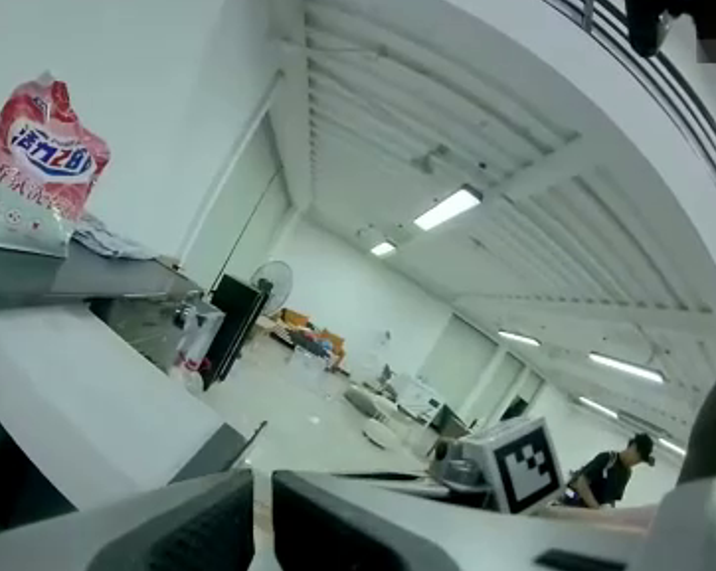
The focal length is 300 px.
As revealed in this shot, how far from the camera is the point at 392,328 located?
19.974 ft

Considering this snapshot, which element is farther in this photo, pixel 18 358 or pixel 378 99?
pixel 378 99

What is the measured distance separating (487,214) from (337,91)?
188.9 centimetres

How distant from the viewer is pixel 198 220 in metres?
2.04

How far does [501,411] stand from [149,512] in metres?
7.43

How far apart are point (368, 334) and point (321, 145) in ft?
12.10

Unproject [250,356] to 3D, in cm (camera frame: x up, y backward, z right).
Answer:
(-102.8, -401.8, -151.8)

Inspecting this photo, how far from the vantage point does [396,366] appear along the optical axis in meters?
6.06

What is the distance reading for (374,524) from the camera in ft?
0.21

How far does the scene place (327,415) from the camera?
3.64 metres

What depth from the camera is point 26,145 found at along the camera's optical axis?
224 mm

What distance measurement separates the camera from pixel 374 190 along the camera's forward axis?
4012 millimetres

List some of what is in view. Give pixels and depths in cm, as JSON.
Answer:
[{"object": "detergent drawer", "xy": [91, 386], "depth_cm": 20.2}]

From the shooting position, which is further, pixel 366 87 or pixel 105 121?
pixel 366 87

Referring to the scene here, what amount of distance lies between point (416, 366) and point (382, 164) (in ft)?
13.60

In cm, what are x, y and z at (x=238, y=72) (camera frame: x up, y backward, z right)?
(138.5, -161.3, -65.3)

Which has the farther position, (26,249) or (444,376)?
(444,376)

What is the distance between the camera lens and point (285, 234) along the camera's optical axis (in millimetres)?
5572
